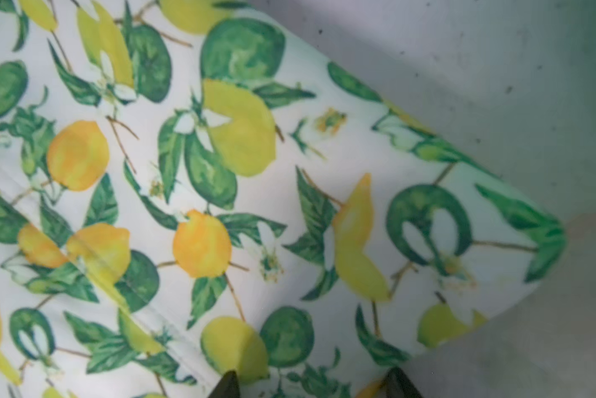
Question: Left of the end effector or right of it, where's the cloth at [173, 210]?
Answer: left

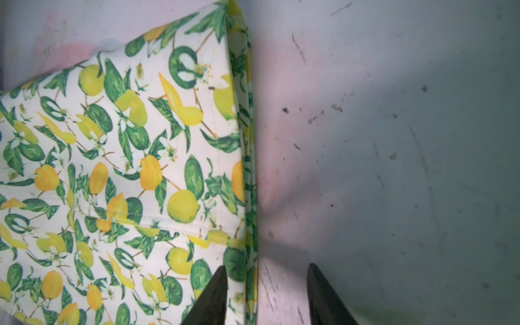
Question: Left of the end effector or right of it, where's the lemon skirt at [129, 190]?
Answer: left

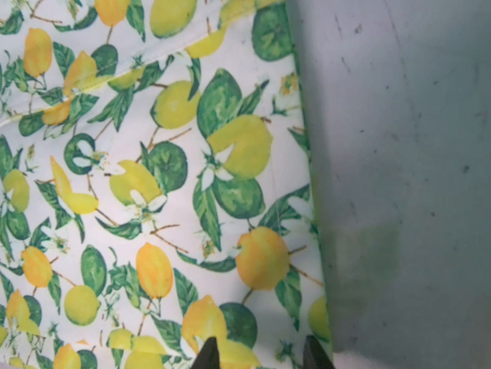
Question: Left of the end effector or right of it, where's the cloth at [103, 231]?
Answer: left

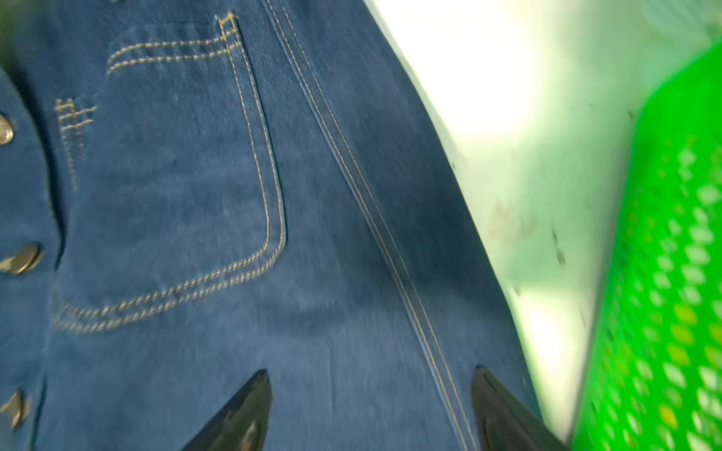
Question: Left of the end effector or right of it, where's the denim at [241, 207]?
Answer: left

